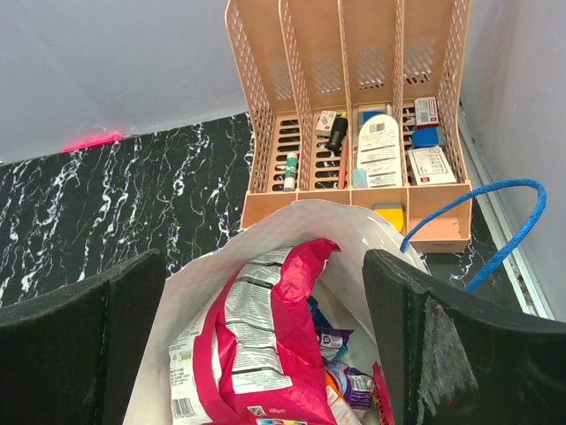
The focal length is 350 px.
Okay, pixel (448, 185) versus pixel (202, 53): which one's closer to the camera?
pixel (448, 185)
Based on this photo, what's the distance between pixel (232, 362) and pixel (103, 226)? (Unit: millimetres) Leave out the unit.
507
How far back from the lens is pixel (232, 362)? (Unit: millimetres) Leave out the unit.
324
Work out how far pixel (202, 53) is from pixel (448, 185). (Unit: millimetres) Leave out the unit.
525
